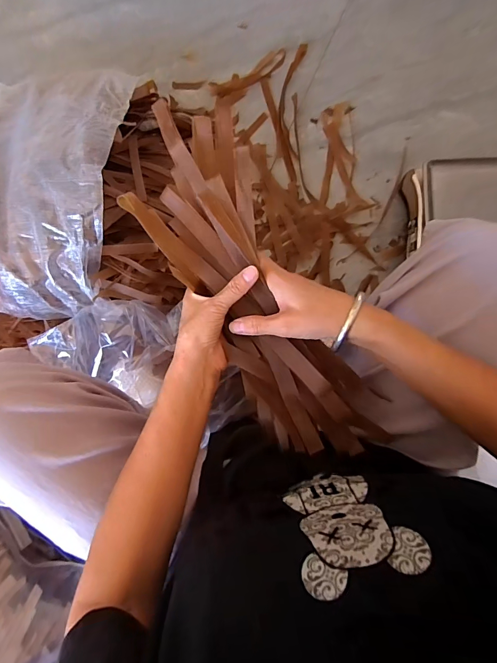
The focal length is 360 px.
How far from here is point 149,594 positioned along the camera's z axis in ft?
0.960

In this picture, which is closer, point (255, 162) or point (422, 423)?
point (422, 423)

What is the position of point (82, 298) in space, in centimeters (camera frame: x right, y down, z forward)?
(-31.2, -6.4, 63.0)

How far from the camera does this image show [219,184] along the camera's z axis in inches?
14.95

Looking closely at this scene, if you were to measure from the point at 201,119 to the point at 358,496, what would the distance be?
0.392 m

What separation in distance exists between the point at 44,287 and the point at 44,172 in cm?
19.7

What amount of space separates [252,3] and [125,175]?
1.948 feet

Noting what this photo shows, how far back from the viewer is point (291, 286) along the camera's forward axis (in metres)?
0.358

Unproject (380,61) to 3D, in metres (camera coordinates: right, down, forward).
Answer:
(0.278, -0.596, 0.823)

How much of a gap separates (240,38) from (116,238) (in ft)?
1.959

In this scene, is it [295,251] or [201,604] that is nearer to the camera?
[201,604]

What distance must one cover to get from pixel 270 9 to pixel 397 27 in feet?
0.958

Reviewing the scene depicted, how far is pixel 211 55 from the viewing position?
82.8 cm

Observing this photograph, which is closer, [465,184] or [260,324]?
[260,324]

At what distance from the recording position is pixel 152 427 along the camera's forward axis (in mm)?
335

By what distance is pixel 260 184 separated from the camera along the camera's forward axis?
0.802 meters

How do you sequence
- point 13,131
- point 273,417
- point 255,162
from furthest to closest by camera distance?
1. point 255,162
2. point 13,131
3. point 273,417

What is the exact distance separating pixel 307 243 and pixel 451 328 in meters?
0.452

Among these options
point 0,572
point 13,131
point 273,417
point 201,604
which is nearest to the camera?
point 201,604

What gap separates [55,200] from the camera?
0.558 m

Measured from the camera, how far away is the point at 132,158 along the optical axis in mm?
655

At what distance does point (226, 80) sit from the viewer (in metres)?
0.805

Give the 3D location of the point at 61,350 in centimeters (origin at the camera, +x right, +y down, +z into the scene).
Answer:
(-36.7, 3.5, 65.6)
